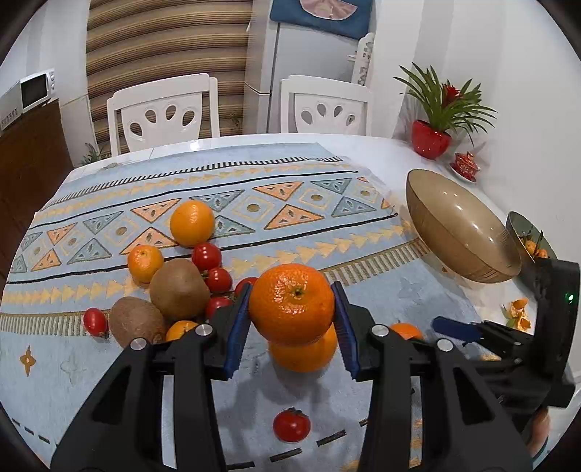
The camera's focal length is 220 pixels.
The camera sees point <281, 140> at a depth of twenty-two inches.
Comparing point <144, 327> with point <192, 303>, the nearer to the camera is point <144, 327>.
Looking at point <370, 368> and point <296, 342>, what sits nearer the lens is point <370, 368>.
distance from point <370, 368> to point <281, 140> is roughly twenty-two inches
Point <248, 299> lies at roughly four inches from the camera.
The distance separating point <279, 283> and point <144, 327> is roughly five inches.
Measured in 3D, the distance from point <192, 303> to point <296, 342> is five inches.
